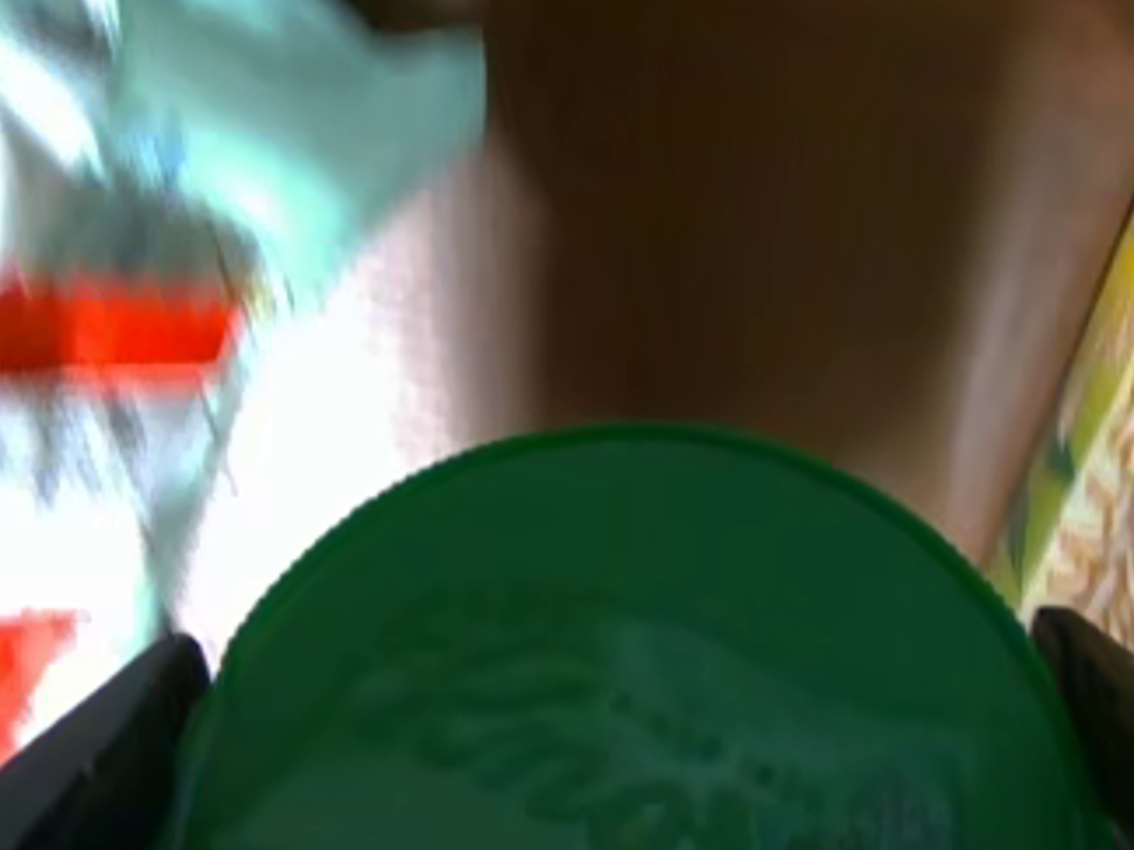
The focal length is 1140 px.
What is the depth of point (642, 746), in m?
0.074
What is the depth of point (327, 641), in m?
0.078
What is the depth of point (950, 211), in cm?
15.2
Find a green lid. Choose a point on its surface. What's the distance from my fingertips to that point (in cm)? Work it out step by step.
Where the fingertips would meet: pixel (596, 726), depth ~ 9.5 cm
Green lid: pixel (628, 701), depth ~ 7.5 cm
Forward = object depth - fingertip depth = 7.5 - 9.5 = -2.0 cm
Right of the fingertips ~ 0.2 cm
Down from the fingertips ~ -0.9 cm
Total distance = sqrt(forward**2 + right**2 + down**2) = sqrt((-2.0)**2 + 0.2**2 + (-0.9)**2) = 2.2 cm
